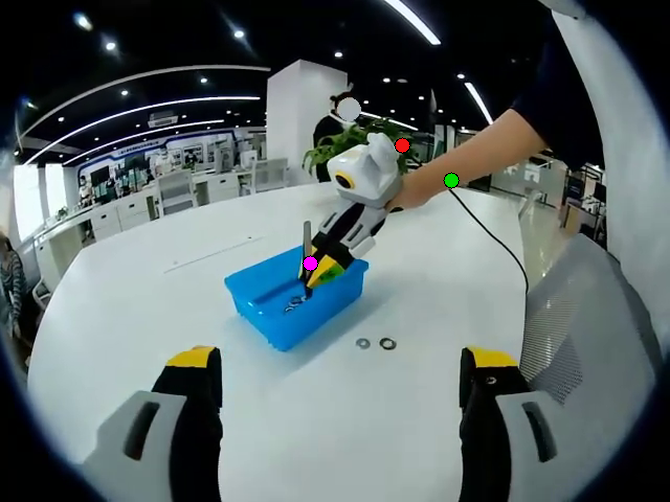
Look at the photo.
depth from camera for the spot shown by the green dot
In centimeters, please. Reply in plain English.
The depth of the spot shown by the green dot is 26.2 cm.
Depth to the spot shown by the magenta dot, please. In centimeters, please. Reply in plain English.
The spot shown by the magenta dot lies at roughly 27.3 cm from the camera.
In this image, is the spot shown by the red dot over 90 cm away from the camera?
no
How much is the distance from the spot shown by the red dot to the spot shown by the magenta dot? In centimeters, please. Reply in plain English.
The straight-line distance between the spot shown by the red dot and the spot shown by the magenta dot is 62.6 cm.
